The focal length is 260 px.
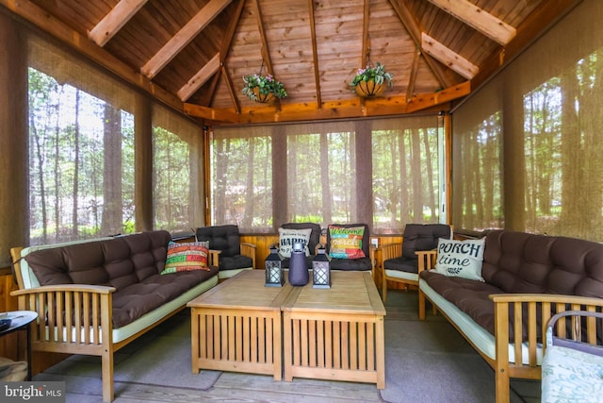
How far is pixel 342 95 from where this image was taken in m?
3.92

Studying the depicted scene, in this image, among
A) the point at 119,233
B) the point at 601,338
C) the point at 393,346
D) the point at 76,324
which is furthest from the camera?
the point at 119,233

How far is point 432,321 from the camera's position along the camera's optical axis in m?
2.57

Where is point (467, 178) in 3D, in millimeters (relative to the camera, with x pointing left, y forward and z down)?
(-2086, 3283, -284)

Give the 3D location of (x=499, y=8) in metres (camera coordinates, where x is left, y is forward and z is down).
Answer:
(-1.80, 2.37, -1.75)

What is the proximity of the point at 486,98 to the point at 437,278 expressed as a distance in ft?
6.85

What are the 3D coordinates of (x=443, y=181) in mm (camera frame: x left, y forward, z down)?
(-2043, 3771, -285)

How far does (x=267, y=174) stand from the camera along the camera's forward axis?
412cm

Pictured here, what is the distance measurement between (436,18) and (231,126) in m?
3.06

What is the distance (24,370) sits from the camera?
132 centimetres

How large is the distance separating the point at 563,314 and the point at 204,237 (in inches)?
135

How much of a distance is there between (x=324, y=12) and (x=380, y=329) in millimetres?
3431

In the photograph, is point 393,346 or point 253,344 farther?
point 393,346

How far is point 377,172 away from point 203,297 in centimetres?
292

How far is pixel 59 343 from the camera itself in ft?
5.27

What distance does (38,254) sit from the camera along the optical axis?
1724 mm

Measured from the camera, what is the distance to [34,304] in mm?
1626

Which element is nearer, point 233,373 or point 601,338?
point 601,338

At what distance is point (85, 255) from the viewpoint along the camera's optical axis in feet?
6.52

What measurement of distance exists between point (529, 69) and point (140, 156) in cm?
388

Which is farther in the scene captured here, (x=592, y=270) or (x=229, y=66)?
(x=229, y=66)

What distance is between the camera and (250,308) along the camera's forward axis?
171 centimetres

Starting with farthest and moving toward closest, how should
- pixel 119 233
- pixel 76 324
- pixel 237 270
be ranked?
1. pixel 237 270
2. pixel 119 233
3. pixel 76 324
